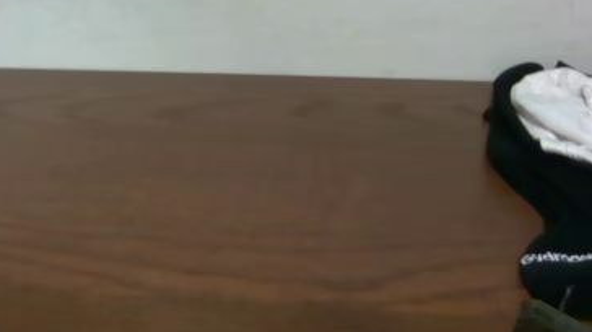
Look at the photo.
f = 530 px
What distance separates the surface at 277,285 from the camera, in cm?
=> 33.5 cm
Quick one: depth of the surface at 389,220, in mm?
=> 396 mm
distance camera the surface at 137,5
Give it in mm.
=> 573 mm
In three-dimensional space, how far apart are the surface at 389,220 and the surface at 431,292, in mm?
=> 71 mm
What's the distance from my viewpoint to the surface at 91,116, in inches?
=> 20.2 in
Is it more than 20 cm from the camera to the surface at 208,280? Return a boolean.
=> True
